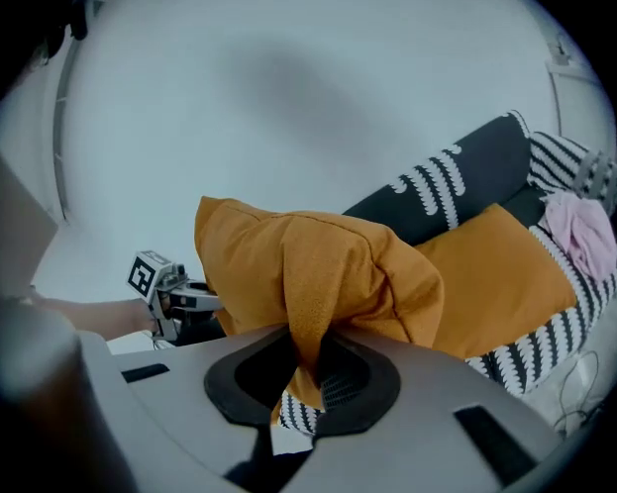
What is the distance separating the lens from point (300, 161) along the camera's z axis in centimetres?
47.0

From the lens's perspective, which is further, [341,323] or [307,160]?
[307,160]

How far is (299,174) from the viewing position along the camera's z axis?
0.497m

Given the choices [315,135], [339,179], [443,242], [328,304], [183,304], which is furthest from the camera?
[339,179]

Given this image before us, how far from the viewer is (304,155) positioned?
459 millimetres

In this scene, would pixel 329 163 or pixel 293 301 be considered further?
pixel 329 163

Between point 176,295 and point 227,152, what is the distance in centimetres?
49.2

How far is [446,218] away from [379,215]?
257mm

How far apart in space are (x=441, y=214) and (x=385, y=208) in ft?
0.696

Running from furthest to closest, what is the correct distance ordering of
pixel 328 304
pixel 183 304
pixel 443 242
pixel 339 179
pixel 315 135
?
pixel 339 179, pixel 315 135, pixel 443 242, pixel 183 304, pixel 328 304

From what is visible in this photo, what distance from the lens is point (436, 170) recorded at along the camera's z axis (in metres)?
0.385

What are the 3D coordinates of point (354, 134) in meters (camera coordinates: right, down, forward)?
(0.146, -0.363, 0.408)

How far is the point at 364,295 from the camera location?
0.090m

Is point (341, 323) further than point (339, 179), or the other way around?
point (339, 179)

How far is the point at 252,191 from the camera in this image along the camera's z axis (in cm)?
53.5

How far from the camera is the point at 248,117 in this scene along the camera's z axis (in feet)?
1.247

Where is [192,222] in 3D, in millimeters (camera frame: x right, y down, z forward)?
(-558, -119, 613)

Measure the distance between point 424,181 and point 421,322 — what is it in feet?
1.718

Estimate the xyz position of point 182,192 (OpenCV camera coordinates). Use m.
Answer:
(-0.550, -0.239, 0.523)

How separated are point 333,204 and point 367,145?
243 mm

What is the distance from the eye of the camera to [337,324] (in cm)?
9.7

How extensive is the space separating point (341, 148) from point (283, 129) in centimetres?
19.7

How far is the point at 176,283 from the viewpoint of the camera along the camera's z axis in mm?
220
